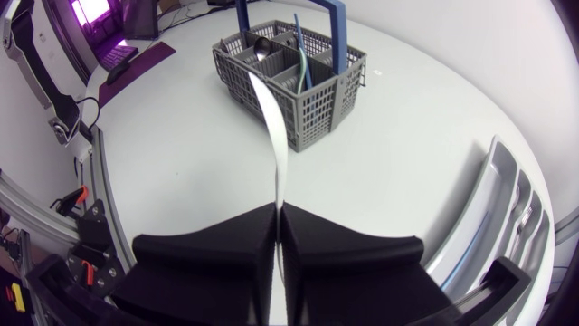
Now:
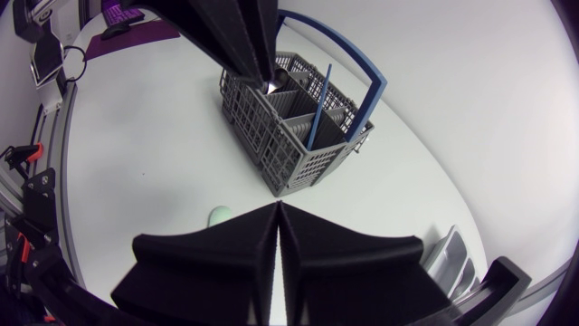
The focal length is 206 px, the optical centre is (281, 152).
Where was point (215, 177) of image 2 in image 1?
[238, 152]
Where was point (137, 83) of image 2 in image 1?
[152, 104]
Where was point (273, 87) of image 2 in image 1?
[262, 56]
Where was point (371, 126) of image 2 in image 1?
[362, 54]
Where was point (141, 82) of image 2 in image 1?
[155, 102]
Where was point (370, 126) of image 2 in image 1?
[361, 54]
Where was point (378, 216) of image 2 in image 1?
[410, 144]
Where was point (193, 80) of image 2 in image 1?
[198, 81]
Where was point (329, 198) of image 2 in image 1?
[352, 139]
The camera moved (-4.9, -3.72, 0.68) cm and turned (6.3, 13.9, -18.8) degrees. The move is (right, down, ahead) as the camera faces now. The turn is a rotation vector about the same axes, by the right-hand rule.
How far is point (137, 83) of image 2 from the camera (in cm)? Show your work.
Match in image 1: (152, 104)
Lens distortion: too large to triangulate
Depth by eye ≈ 36.5 cm
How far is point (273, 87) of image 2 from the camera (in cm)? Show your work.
Match in image 1: (262, 56)
Lens distortion: too large to triangulate
Depth by eye ≈ 31.7 cm
